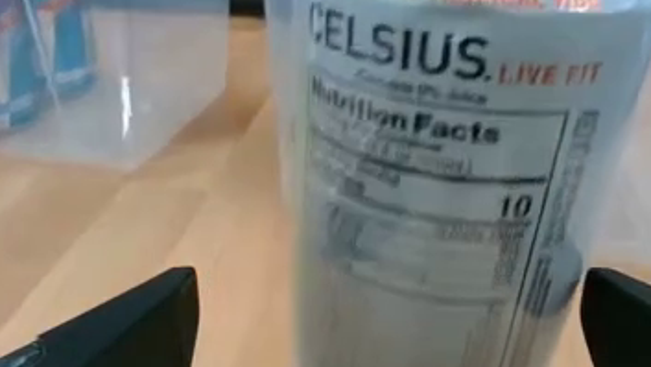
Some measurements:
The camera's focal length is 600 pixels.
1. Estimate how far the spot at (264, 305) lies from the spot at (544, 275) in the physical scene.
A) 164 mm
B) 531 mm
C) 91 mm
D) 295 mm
A
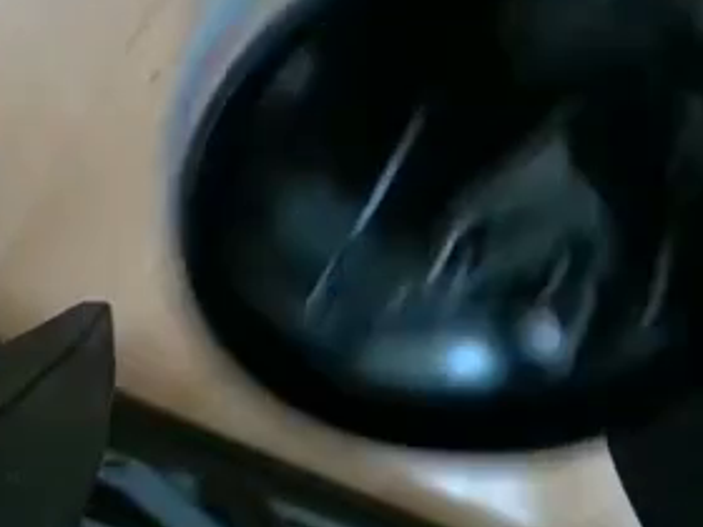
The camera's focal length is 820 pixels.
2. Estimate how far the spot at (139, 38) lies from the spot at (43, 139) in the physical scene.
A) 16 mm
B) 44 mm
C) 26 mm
B
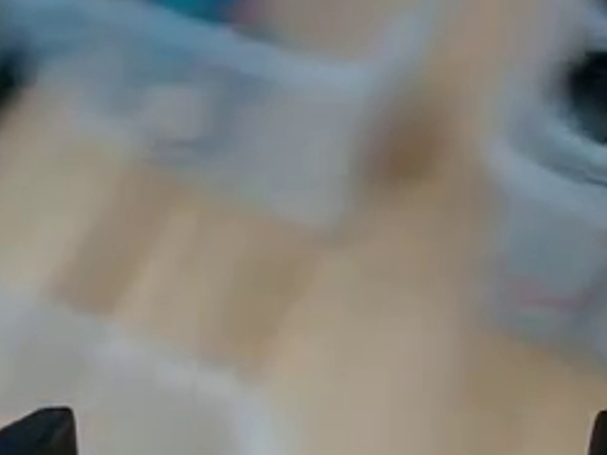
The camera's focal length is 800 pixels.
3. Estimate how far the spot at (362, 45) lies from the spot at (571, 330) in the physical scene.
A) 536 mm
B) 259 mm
B
